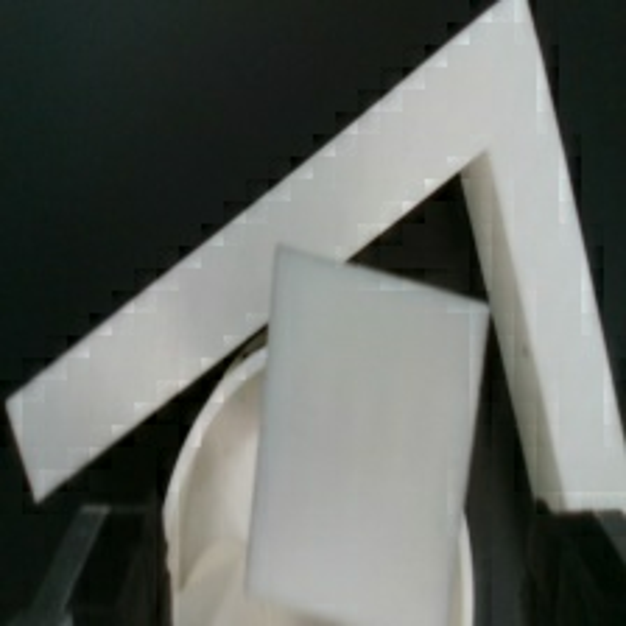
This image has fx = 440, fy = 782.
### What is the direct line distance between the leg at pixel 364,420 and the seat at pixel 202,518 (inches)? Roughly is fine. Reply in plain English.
The actual distance between the leg at pixel 364,420 and the seat at pixel 202,518 is close to 4 in.

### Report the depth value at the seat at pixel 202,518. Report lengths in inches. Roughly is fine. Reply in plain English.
From where the picture was taken, the seat at pixel 202,518 is about 6 in away.

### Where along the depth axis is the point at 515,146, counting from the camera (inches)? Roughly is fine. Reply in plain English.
Relative to the camera, the point at 515,146 sits at a depth of 5 in.

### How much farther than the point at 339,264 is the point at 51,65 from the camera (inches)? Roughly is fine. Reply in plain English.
Relative to the point at 339,264, the point at 51,65 is further back by 4 in.

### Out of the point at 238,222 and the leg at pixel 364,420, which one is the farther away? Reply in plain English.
Depth comparison of the point at 238,222 and the leg at pixel 364,420: the farther is the point at 238,222.

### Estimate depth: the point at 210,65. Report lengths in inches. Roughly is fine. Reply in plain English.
The distance between the lens and the point at 210,65 is 6 in.

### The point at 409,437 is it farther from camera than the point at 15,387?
No

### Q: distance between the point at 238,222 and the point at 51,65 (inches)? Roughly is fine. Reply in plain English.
The point at 238,222 and the point at 51,65 are 3 in apart.

